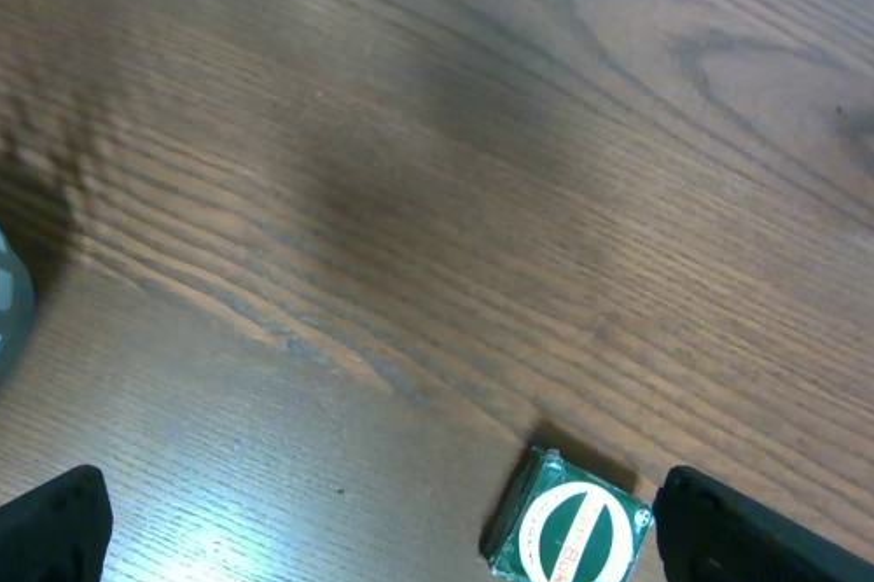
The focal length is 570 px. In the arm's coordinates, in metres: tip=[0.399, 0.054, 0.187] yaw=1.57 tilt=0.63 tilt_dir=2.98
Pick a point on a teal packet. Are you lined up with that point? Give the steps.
Teal packet: at (561, 542)
Going straight down, the gripper lands at: (329, 428)
Gap right in the image ~ 0.109 m
Gap up in the image ~ -0.051 m
Image right, in the arm's axes = (cos(yaw), sin(yaw)) = (cos(1.57), sin(1.57)) = (0.001, 1.000)
Image up, in the arm's axes = (-sin(yaw), cos(yaw)) = (-1.000, 0.001)
Move = gap right * image right + gap up * image up = 0.109 * (0.001, 1.000) + (-0.051) * (-1.000, 0.001) = (0.051, 0.109) m
Goal = tip + move = (0.399, 0.054) + (0.051, 0.109) = (0.450, 0.163) m
Length of the move = sqrt(0.051**2 + 0.109**2) = 0.120 m
Lined up (within 0.02 m)? 0.120 >= 0.02, so no
